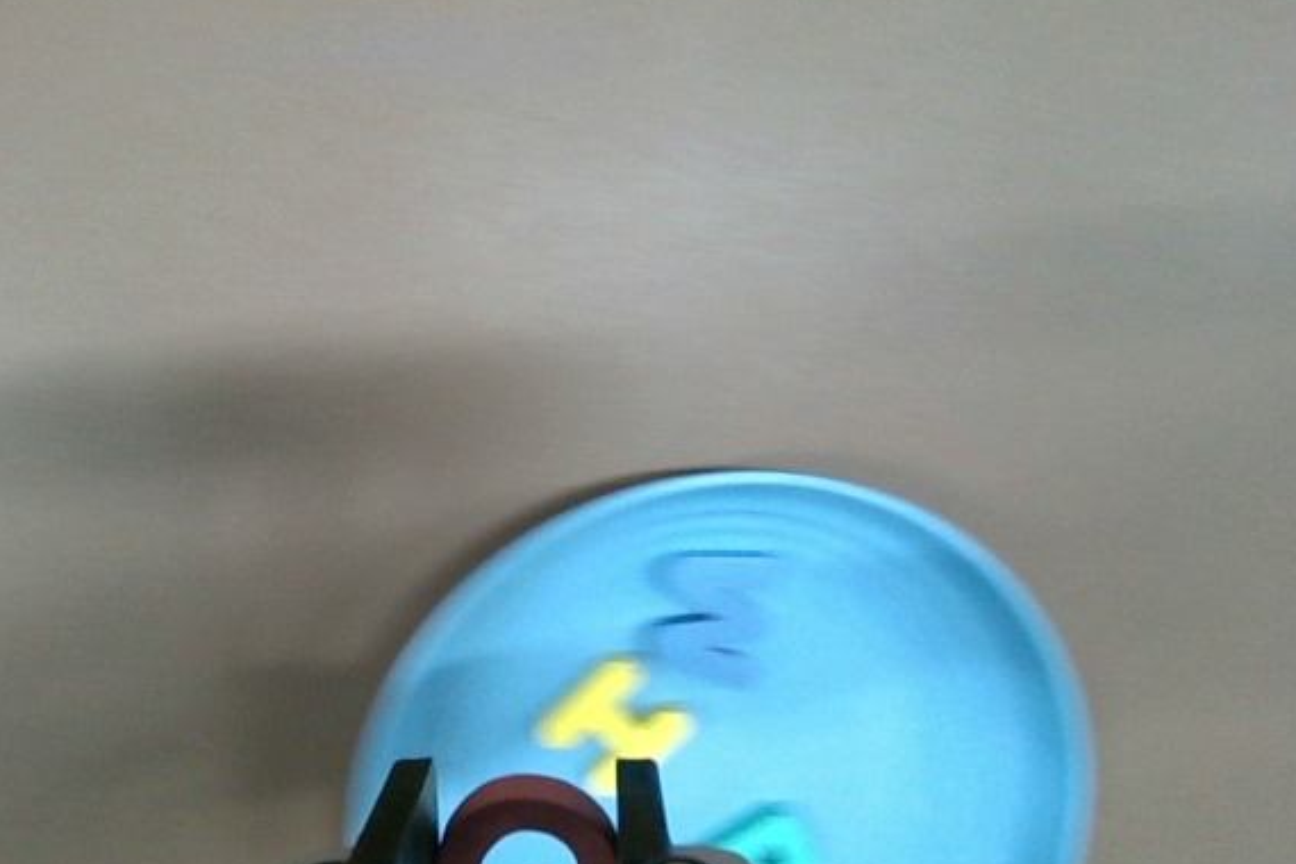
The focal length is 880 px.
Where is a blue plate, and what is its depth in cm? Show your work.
Location: (853, 699)
Endpoints: (429, 619), (1090, 766)
Size in the image = √((1090 − 429)² + (766 − 619)²) = 677 px
Real size ≈ 18.3 cm
Distance from the camera = focal length × real size ÷ size in the image = 880 × 18.3 ÷ 677 = 23.8 cm
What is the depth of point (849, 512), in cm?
22.9
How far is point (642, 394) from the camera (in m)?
0.235
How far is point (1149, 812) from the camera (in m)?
0.273
